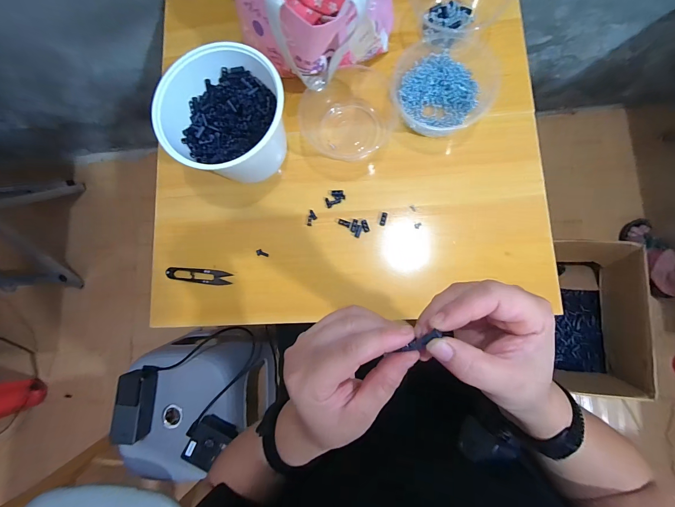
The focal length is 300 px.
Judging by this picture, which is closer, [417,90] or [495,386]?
[495,386]

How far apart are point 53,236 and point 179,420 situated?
2.621ft

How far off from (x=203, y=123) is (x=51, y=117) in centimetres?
78.2

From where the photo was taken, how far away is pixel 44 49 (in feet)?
2.133

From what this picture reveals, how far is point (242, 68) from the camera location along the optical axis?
0.419 m

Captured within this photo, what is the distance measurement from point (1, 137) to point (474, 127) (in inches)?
55.37

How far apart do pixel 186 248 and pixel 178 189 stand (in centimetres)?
9.8

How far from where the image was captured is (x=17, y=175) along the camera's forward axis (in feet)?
3.584

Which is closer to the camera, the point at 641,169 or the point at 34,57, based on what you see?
the point at 34,57

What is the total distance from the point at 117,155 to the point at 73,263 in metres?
0.397

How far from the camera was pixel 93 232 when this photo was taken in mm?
1050

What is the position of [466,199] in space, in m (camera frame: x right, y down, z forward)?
(0.196, -0.083, 0.463)

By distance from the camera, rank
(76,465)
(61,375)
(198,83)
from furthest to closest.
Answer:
(61,375) > (76,465) > (198,83)

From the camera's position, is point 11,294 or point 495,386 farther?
point 11,294

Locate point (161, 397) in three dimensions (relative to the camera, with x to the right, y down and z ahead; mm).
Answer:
(-371, 302, 638)

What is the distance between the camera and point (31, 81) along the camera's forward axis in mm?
735

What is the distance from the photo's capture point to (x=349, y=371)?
0.185 metres

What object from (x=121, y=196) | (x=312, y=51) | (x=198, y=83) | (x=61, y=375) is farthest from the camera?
(x=121, y=196)

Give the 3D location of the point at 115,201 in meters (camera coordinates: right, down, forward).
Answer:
(-0.794, -0.185, 1.086)

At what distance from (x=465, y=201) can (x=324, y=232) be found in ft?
0.717

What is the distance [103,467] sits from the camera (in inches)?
29.28

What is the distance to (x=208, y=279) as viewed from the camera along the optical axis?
0.463 metres

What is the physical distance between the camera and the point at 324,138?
473 millimetres
